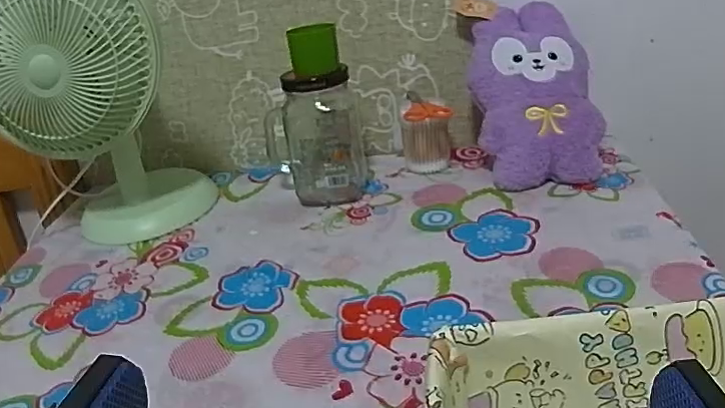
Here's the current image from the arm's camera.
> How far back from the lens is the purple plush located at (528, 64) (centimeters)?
Along the camera's viewing axis, the purple plush located at (528, 64) is 64.5 cm out.
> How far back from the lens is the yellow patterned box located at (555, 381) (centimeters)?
Along the camera's viewing axis, the yellow patterned box located at (555, 381) is 28.6 cm out.
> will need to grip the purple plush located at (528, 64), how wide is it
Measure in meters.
The span of the purple plush located at (528, 64) from edge to edge is 0.118 m.
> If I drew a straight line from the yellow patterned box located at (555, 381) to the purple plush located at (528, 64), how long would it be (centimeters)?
The actual distance between the yellow patterned box located at (555, 381) and the purple plush located at (528, 64) is close to 43.0 cm.
